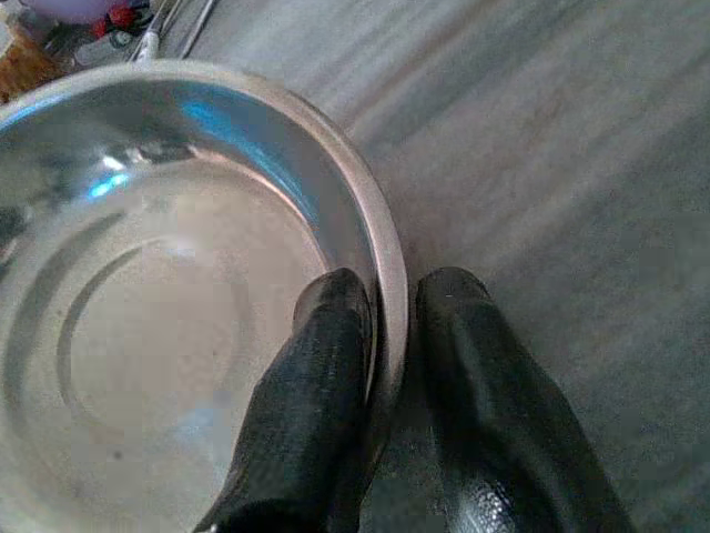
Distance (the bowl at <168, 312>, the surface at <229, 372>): 0.028 m
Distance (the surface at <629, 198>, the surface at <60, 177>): 0.160 m
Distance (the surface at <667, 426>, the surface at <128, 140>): 0.153 m
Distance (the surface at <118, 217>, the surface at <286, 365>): 0.108 m
